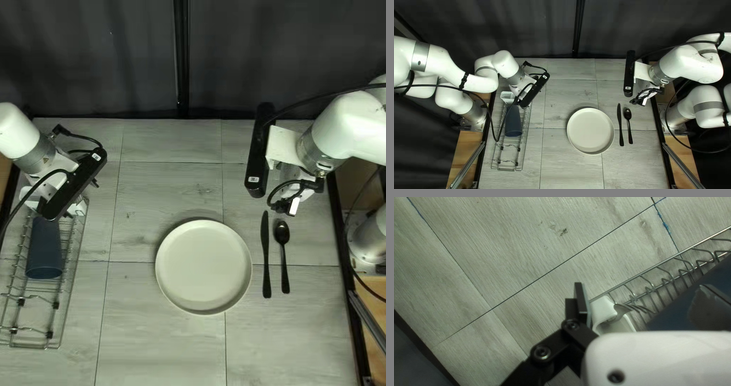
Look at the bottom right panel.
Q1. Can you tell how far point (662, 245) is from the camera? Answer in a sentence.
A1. From where the picture was taken, point (662, 245) is about 11.4 in away.

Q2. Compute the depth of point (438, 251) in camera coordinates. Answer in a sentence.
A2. Relative to the camera, point (438, 251) sits at a depth of 12.5 in.

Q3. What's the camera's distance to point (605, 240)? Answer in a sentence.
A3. Measured from the camera, point (605, 240) is 11.6 in away.

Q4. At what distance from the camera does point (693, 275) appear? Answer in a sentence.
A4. From the lens, point (693, 275) is about 11.6 in away.

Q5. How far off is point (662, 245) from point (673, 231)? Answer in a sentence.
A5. The distance of point (673, 231) from point (662, 245) is about 1.0 in.

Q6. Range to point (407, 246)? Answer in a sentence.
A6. The camera sees point (407, 246) at a depth of 12.6 in.

